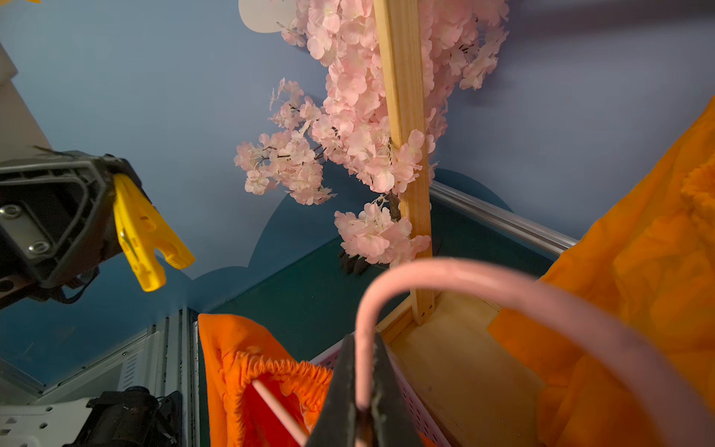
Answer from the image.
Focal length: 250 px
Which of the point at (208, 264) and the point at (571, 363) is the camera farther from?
point at (208, 264)
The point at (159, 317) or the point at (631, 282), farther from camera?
point at (159, 317)
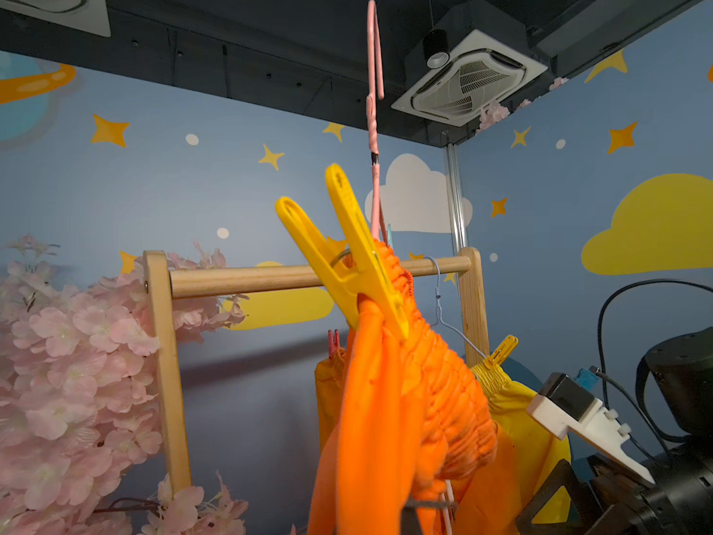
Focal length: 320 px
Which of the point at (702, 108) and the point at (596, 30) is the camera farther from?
point at (596, 30)
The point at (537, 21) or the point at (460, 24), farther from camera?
point at (537, 21)
